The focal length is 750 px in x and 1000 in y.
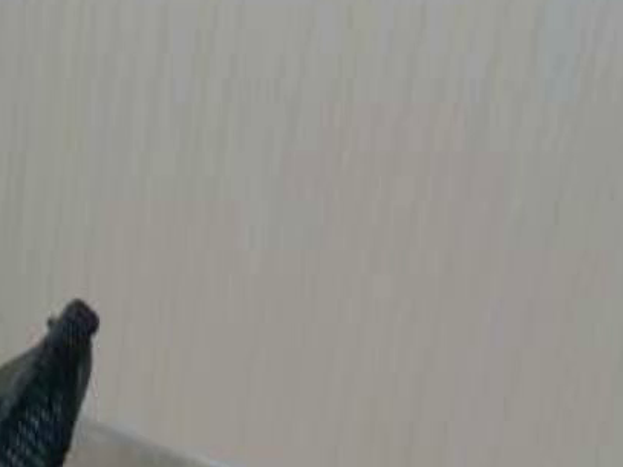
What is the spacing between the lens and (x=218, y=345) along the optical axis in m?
1.10

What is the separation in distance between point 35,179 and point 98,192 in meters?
0.09

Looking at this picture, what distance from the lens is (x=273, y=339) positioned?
1082 millimetres

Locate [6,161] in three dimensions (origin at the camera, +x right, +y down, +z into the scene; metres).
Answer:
(-0.430, -0.073, 1.109)

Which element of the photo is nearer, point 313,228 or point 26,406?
point 26,406

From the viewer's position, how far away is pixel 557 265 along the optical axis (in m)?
1.01

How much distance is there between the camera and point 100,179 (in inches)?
42.96

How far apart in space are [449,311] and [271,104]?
32.1 cm

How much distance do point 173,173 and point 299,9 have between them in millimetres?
241

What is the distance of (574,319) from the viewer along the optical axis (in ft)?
3.32

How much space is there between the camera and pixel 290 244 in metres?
1.06

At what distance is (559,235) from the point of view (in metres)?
1.00

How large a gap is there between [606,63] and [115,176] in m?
0.67

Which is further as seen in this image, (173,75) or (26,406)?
(173,75)

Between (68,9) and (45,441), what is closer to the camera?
(45,441)

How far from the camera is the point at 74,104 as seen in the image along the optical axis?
108.3 cm

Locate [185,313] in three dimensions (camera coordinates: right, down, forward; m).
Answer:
(-0.179, 0.089, 1.097)

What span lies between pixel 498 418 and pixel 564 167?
277mm

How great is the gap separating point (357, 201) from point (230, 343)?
0.793 ft

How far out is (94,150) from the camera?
3.568ft

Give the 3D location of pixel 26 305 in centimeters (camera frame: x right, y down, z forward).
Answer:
(-41.8, 8.2, 113.3)
